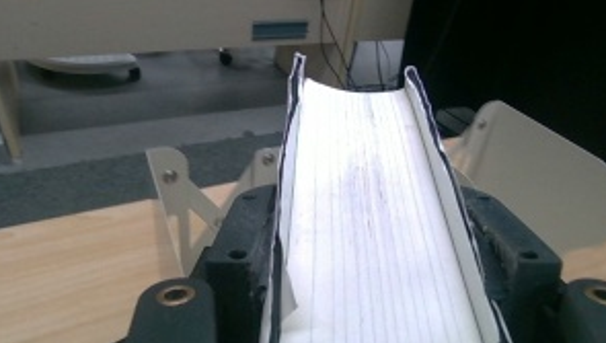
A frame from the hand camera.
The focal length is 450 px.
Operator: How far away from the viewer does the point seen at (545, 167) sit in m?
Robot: 0.36
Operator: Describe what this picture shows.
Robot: A thick book with a dark cover is held upright between black gripper jaws above a wood-toned table, with pale metal brackets or plates on either side and an office-like floor behind.
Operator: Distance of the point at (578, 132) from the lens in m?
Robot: 1.29
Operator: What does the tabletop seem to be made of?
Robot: It seems to be made of light wood or a wood-look material.
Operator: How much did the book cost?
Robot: Can't tell from the photo.
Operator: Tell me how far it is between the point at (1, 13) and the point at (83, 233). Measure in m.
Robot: 1.13
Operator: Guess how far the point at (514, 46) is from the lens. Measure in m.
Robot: 1.48
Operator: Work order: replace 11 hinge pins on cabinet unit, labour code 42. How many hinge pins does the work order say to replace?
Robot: The work order says to replace 11 hinge pins.
